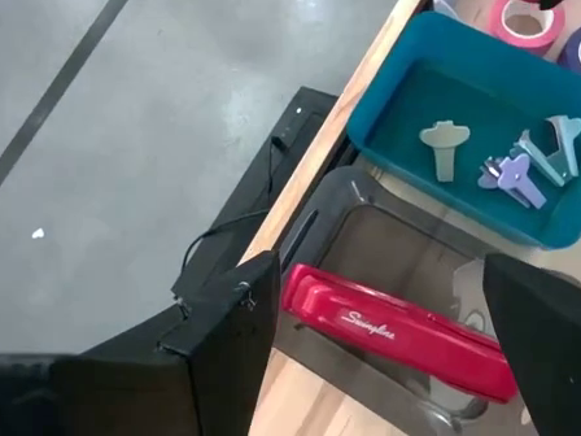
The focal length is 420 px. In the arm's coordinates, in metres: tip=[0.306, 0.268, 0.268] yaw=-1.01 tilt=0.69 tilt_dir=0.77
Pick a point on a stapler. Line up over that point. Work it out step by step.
Stapler: pixel (396, 349)
Spot straight below the gripper: (410, 318)
Error right in the image ≈ -0.011 m
Error up in the image ≈ -0.019 m
Image right, in the arm's axes = (cos(yaw), sin(yaw)) = (cos(-1.01), sin(-1.01)) = (0.532, -0.847)
Image up, in the arm's axes = (-sin(yaw), cos(yaw)) = (0.847, 0.532)
Move = error right × image right + error up × image up = -0.011 × (0.532, -0.847) + (-0.019) × (0.847, 0.532) = (-0.022, -0.001) m
Goal = tip + move = (0.306, 0.268) + (-0.022, -0.001) = (0.284, 0.267) m
Distance to move = √((-0.022)² + (-0.001)²) = 0.022 m
Lined up to begin with (within 0.02 m)? 0.022 ≥ 0.02, so no
